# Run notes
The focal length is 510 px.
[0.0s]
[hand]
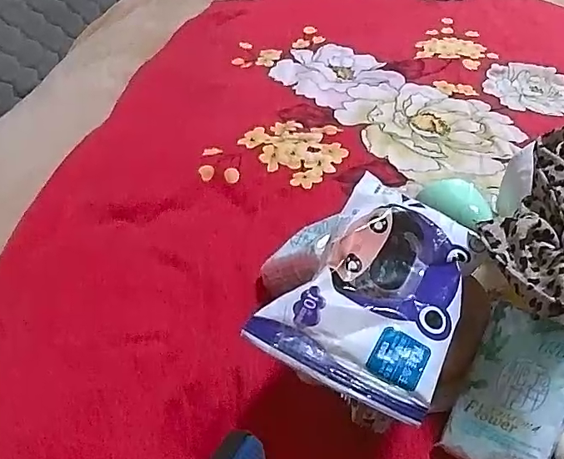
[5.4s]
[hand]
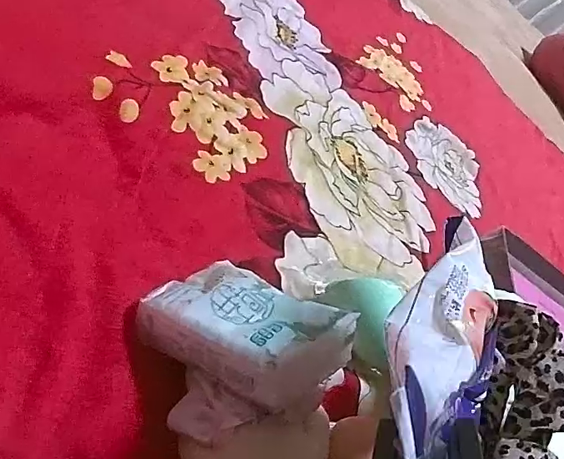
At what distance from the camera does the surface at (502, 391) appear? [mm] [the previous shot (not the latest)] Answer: 199
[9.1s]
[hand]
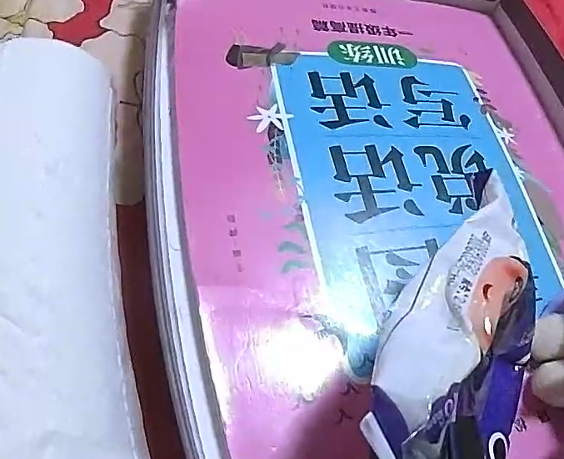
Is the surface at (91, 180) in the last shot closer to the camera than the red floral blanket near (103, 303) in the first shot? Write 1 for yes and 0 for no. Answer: 1
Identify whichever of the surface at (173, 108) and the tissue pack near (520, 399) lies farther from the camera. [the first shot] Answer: surface at (173, 108)
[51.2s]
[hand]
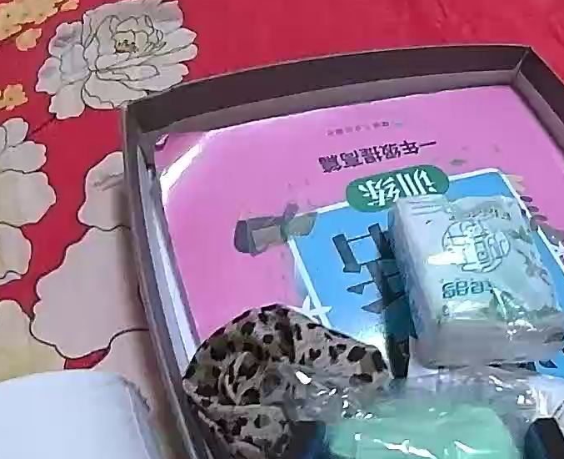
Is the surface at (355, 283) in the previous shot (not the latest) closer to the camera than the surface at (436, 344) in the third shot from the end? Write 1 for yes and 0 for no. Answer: 0
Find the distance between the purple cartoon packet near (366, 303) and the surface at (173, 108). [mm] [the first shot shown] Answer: 365
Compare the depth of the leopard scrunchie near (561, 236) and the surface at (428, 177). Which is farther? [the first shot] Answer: surface at (428, 177)
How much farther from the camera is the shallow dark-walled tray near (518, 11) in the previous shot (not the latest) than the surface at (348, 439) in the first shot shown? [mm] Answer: 62
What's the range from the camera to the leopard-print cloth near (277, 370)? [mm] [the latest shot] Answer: 151
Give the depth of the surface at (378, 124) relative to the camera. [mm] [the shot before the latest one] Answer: 236
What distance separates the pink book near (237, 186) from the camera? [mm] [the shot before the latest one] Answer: 205
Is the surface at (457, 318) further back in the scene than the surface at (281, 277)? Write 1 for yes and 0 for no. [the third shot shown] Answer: 0
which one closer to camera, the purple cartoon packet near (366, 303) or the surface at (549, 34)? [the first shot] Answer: purple cartoon packet near (366, 303)
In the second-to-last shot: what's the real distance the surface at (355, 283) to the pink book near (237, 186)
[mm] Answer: 61
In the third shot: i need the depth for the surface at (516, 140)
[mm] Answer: 252
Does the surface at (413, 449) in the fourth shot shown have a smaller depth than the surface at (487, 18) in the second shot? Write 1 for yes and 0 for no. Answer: 1
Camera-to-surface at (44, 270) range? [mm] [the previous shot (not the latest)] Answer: 112
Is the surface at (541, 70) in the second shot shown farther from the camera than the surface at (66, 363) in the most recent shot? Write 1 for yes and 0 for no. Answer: 1
